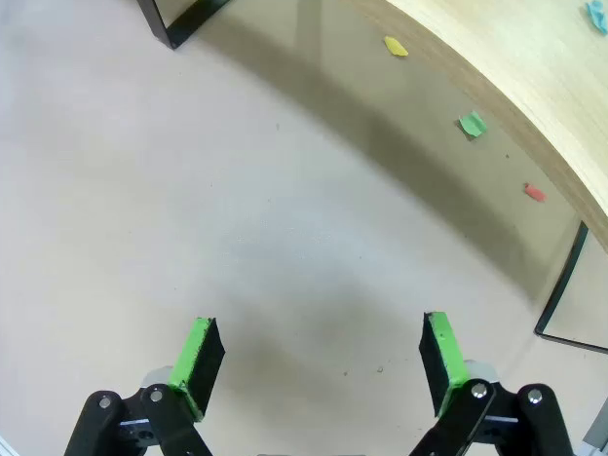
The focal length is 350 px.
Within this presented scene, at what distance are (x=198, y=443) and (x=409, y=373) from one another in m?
0.208

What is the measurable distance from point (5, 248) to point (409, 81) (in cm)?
36.9

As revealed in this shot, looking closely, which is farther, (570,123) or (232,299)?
(232,299)

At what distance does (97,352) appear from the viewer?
224 millimetres

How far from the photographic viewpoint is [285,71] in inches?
9.97

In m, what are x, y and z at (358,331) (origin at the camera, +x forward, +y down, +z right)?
(0.242, 0.074, 0.039)

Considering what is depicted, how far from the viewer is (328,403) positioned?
0.236 meters

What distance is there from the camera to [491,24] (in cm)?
9.5

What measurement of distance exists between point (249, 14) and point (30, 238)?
0.259 metres

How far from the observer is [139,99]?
24.2 centimetres

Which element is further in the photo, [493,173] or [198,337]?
[493,173]

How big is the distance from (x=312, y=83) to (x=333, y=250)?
12.8cm

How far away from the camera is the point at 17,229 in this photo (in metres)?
0.224

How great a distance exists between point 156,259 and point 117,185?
64 mm

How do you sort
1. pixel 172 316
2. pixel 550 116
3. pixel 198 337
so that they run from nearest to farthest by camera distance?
pixel 550 116, pixel 198 337, pixel 172 316

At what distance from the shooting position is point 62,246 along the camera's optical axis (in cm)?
22.7

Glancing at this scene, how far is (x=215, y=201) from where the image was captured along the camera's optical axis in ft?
0.791

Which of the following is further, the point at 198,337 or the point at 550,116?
the point at 198,337

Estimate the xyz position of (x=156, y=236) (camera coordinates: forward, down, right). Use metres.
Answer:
(0.235, 0.006, -0.105)

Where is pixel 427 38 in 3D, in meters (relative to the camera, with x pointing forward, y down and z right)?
(0.098, -0.062, 0.040)

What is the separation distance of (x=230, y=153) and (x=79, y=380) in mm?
215

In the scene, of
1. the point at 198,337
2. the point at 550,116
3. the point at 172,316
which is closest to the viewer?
the point at 550,116

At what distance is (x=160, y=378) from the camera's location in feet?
0.331
